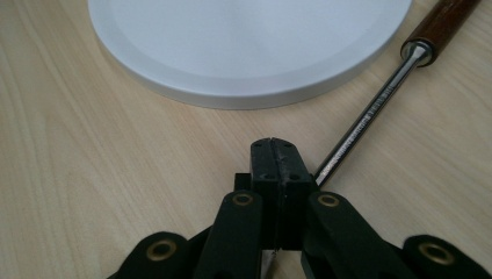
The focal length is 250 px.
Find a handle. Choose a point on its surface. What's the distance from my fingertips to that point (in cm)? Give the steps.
Where the fingertips would meet: at (265, 154), depth ~ 11.2 cm
Handle: at (434, 31), depth ~ 12.8 cm
Ahead = object depth - fingertip depth = 12.8 - 11.2 = 1.6 cm
Right of the fingertips ~ 8.8 cm
Down from the fingertips ~ -6.2 cm
Distance = sqrt(ahead**2 + right**2 + down**2) = sqrt(1.6**2 + 8.8**2 + (-6.2)**2) = 10.9 cm
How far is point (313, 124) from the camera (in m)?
0.129
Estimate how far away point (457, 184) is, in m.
0.113
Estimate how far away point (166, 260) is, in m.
0.053
